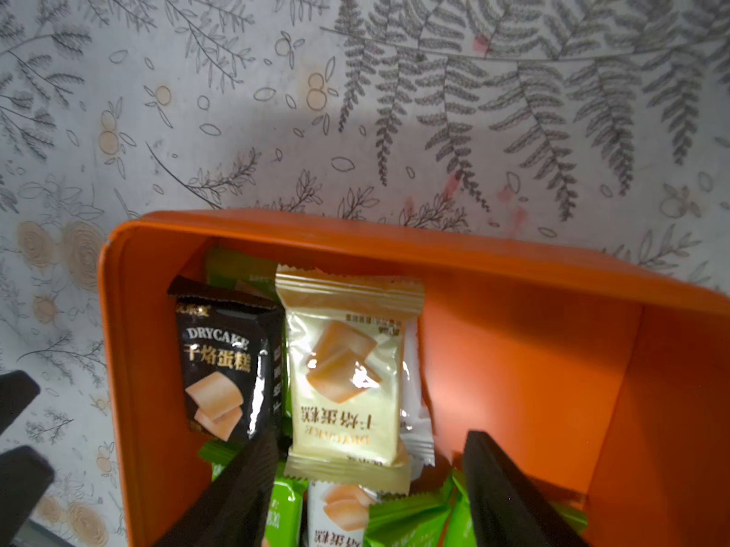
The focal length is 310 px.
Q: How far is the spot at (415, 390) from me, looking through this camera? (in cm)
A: 12.8 centimeters
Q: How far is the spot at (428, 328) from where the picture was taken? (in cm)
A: 13.4 centimeters
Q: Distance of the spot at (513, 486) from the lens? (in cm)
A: 7.0 centimeters
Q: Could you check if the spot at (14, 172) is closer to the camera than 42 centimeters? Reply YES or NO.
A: YES
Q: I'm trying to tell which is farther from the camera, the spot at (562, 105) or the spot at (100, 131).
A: the spot at (100, 131)
